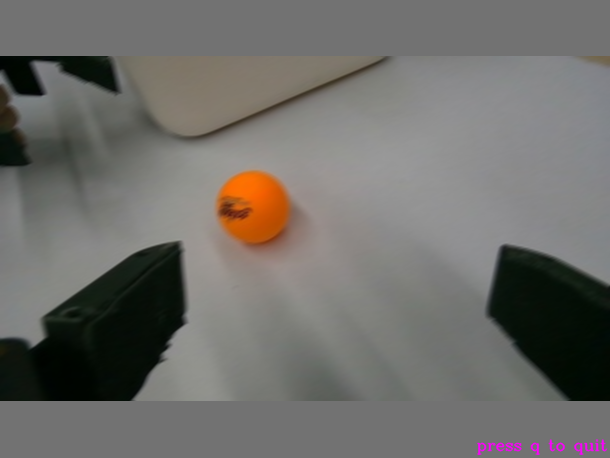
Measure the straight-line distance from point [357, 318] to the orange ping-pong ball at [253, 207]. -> roughly 75 mm
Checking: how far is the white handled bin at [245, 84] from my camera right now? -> roughly 237 mm
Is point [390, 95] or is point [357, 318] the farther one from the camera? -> point [390, 95]
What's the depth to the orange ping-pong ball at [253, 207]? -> roughly 158 mm
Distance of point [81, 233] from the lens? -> roughly 203 mm
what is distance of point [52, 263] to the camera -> roughly 190 mm
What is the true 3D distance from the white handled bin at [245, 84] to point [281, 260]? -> roughly 145 mm
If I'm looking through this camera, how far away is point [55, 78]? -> roughly 350 mm
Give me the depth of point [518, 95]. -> roughly 258 mm
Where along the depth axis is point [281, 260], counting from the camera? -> roughly 178 mm
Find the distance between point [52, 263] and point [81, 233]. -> roughly 24 mm
